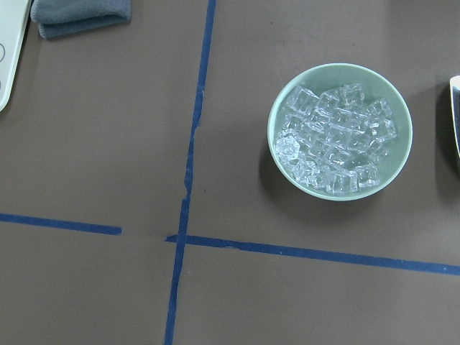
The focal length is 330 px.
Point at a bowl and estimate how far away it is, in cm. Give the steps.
Position in the image: (321, 78)
Edges: (267, 132), (412, 132)
Size in the image = 412 - 267 = 145 px
Physical size ~ 13.7 cm
Depth = focal length * physical size / size in the image = 330 * 13.7 / 145 = 31.2 cm
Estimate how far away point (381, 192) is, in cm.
36.6
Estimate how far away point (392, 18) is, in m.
0.39
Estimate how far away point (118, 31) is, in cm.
42.2
